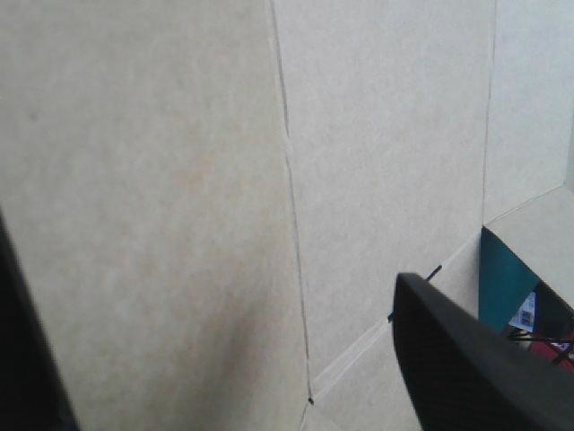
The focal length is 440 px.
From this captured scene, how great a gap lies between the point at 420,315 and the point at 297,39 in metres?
0.104

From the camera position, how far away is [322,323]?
0.657ft

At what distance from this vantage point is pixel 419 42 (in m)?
0.218

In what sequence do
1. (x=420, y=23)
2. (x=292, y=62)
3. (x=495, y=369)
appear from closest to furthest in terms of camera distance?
(x=495, y=369), (x=292, y=62), (x=420, y=23)

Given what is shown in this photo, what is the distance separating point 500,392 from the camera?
0.066 m

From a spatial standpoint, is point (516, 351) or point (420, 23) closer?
point (516, 351)

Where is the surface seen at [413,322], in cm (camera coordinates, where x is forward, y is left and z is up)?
(10.2, -3.0, -3.0)

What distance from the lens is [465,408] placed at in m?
0.078

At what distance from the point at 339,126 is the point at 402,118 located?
5.0cm

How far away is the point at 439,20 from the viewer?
22.9 cm

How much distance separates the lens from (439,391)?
0.296 ft

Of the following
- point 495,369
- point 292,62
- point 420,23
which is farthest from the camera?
point 420,23

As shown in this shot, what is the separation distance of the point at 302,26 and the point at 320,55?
0.014 metres

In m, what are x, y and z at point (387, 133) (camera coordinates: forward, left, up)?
(0.212, -0.050, 0.029)

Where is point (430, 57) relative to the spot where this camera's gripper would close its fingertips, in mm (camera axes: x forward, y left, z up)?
(108, -73, 101)

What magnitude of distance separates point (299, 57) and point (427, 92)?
10.0 cm

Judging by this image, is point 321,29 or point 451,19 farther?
point 451,19

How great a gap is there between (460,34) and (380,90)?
3.22 inches

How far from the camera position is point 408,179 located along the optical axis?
0.235 metres

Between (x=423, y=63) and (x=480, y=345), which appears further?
(x=423, y=63)

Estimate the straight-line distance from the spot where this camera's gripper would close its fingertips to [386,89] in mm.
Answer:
124

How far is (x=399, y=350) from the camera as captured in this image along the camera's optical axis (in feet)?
0.373

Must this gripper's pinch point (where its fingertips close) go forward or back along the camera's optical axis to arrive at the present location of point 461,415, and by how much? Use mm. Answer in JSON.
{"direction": "back", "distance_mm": 40}

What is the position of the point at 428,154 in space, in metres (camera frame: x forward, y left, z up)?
(0.246, -0.080, 0.021)

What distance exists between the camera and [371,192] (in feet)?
0.695
